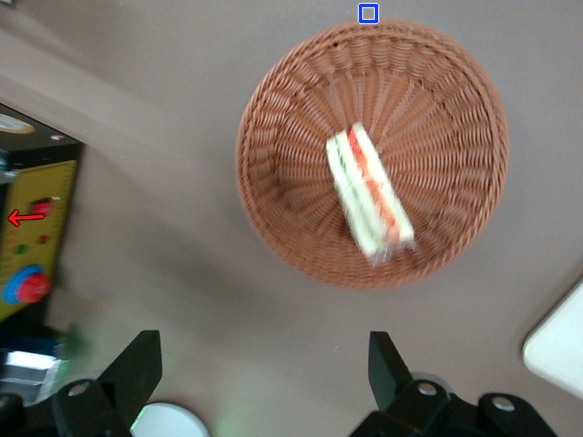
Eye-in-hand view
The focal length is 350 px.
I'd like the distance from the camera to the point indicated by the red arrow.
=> Along the camera's viewing axis, the point indicated by the red arrow is 40.4 cm out.
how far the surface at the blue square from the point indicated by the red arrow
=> The straight-line distance between the surface at the blue square and the point indicated by the red arrow is 46.7 cm.
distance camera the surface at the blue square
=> The distance from the camera to the surface at the blue square is 38.9 cm.
